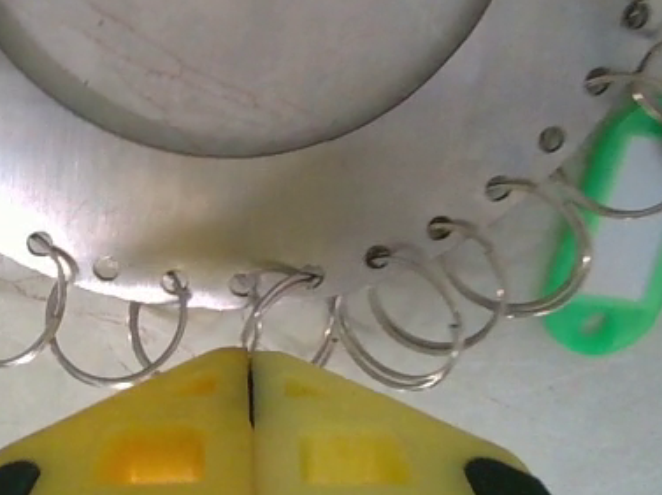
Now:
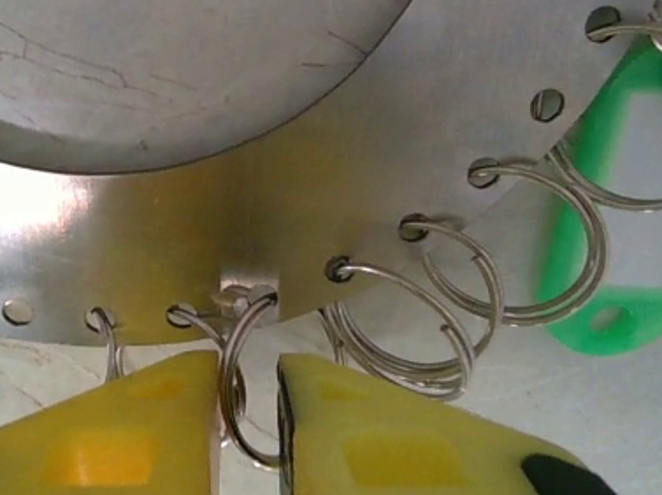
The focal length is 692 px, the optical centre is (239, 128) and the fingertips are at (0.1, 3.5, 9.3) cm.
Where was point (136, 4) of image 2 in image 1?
[274, 43]
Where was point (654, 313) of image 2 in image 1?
[631, 321]
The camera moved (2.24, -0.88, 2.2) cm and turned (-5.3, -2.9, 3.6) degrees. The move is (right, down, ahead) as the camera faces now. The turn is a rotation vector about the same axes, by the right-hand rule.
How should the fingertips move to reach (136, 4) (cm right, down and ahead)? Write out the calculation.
In image 1: (274, 43)
Lens distortion: small
With the camera's turn undone = (274, 43) rotated by (5.3, 2.9, -3.6) degrees = (303, -27)
Disparity in x = 303 - 136 = 167 px
Pixels from centre = 303 - 239 = 64 px
Depth = (focal length · move right - pixels from centre · move ahead) / disparity = (692 · 2.24 - 64 · 2.2) / 167 = (1550.08 - 140.8) / 167 = 1409.28 / 167 = 8.4 cm
Right of the camera = (x - centre x) · depth / focal length = (136 - 239) · 8.4 / 692 = -1.3 cm
Down from the camera = (y - centre y) · depth / focal length = (4 - 128) · 8.4 / 692 = -1.5 cm
From the fingertips = (right, down, depth) - fingertips = (-1.3, -1.5, 8.4) - (0.1, 3.5, 9.3) = (-1.4, -5.0, -0.9) cm
Would closing now pinch that exact spot? no
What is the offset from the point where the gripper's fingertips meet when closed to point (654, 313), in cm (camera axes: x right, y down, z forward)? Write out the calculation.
In image 1: (631, 321)
Lens distortion: small
With the camera's turn undone = (631, 321) rotated by (5.3, 2.9, -3.6) degrees = (680, 232)
Disparity in y = 232 - 313 = -81 px
Pixels from centre = 232 - 128 = 104 px
Depth = (focal length · move down - pixels from centre · move ahead) / disparity = (692 · (-0.88) - 104 · 2.2) / (-81) = (-608.96 - 228.8) / (-81) = -837.76 / (-81) = 10.3 cm
Right of the camera = (x - centre x) · depth / focal length = (654 - 239) · 10.3 / 692 = 6.2 cm
Down from the camera = (y - centre y) · depth / focal length = (313 - 128) · 10.3 / 692 = 2.8 cm
From the fingertips = (right, down, depth) - fingertips = (6.2, 2.8, 10.3) - (0.1, 3.5, 9.3) = (6.1, -0.7, 1.0) cm
Would closing now pinch that exact spot? no
